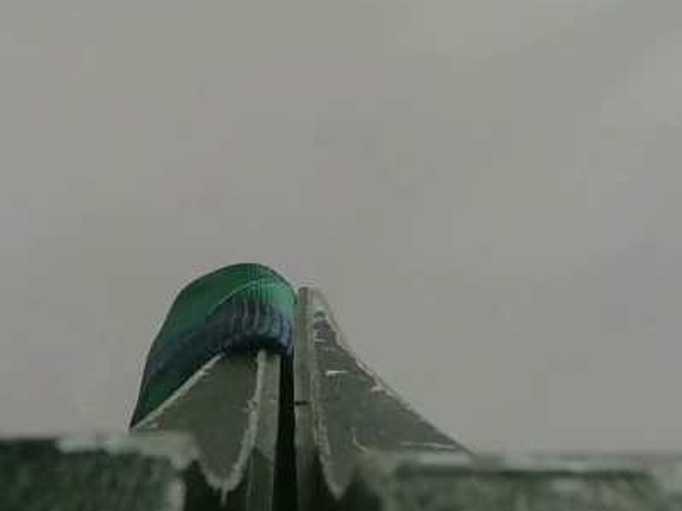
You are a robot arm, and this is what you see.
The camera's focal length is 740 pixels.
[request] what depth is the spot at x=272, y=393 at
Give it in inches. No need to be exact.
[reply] Estimated at 4 in.
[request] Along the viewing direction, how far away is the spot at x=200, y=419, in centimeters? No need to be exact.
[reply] Maybe 8 cm.
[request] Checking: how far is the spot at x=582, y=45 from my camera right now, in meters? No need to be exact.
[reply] Somewhere near 0.72 m.
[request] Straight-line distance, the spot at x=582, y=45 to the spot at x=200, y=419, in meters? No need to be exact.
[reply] Roughly 0.72 m.
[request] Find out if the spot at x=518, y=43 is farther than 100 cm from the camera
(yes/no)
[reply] no
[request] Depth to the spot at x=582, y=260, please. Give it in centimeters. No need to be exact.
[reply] Maybe 79 cm.
